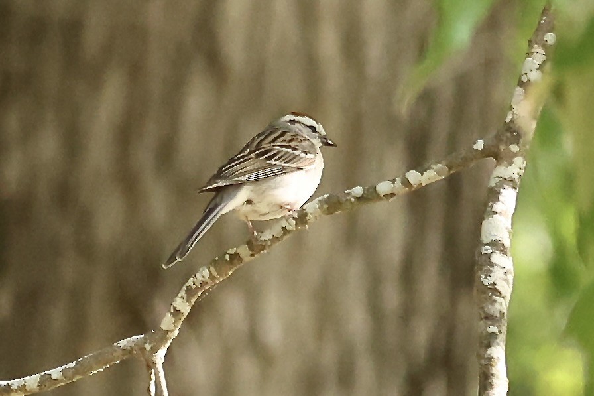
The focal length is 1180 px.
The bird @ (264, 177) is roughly fifty millimetres across.
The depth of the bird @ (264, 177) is seven hundred twenty-seven millimetres.
